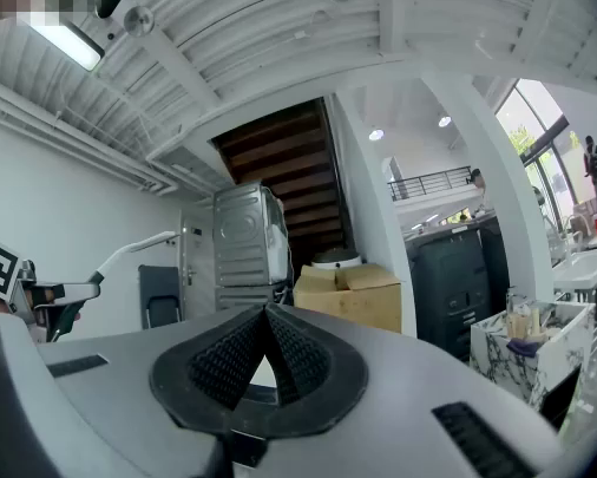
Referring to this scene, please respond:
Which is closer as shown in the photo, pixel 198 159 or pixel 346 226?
pixel 198 159

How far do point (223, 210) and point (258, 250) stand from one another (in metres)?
0.480

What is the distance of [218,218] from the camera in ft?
4.594

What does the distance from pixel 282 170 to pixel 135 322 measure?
260.2 centimetres

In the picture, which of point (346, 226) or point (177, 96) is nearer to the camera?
point (177, 96)

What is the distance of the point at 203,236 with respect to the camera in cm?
306.7

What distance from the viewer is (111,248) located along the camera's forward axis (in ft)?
4.632

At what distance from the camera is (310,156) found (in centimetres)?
197.1

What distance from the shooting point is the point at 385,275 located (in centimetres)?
97.1

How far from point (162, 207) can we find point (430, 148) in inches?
215.08

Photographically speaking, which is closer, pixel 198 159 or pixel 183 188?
pixel 198 159

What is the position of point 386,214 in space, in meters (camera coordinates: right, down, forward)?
(0.561, -0.146, 1.091)

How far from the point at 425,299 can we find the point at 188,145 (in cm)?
252.8

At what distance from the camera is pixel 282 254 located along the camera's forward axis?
4.796 feet

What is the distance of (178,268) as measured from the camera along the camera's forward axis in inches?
94.21

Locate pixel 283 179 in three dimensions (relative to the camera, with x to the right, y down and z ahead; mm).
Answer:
(-179, -752, 2183)

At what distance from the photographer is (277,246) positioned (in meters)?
1.414

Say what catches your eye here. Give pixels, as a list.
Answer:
- squeegee [125, 250]
